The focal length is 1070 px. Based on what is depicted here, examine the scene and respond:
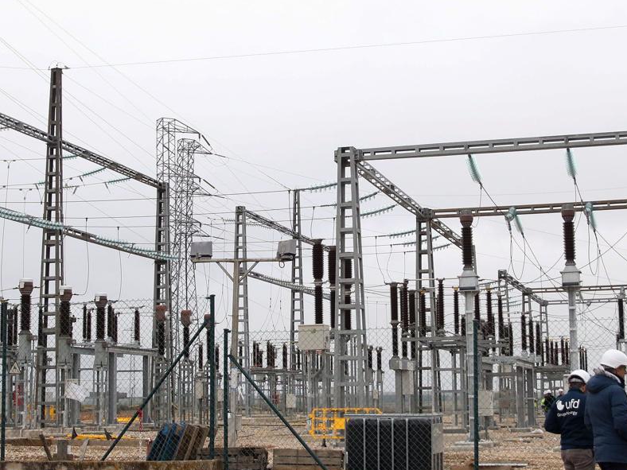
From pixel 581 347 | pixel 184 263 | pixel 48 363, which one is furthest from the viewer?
pixel 581 347

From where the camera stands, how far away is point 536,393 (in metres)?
40.9

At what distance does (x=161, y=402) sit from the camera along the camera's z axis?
99.4 ft

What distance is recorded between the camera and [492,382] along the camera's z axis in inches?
1110

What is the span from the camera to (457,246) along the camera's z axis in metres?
31.3

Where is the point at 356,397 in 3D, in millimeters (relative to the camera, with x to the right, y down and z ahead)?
(814, 3042, 20228)

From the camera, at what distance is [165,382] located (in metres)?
32.4

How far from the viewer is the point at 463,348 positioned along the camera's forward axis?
25.0 meters

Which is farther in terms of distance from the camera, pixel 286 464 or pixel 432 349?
pixel 432 349

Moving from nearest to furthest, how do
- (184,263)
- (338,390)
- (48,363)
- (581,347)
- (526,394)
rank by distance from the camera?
1. (338,390)
2. (48,363)
3. (526,394)
4. (184,263)
5. (581,347)

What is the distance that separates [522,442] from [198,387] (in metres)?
10.3

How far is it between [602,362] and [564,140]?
34.4 ft

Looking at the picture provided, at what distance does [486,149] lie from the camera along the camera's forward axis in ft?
61.0

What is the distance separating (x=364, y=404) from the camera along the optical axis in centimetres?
1880

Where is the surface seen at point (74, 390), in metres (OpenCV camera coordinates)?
(-4.43, 2.88, 20.06)

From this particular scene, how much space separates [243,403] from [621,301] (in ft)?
83.0

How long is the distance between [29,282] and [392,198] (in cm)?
1015

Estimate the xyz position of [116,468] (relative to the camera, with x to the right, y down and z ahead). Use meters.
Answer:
(-2.09, 2.47, 11.50)

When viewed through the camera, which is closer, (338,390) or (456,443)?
(338,390)

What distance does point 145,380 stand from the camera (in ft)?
107

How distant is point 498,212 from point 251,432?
11.5 m

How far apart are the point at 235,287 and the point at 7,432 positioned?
40.9ft

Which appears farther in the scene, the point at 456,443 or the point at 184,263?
the point at 184,263
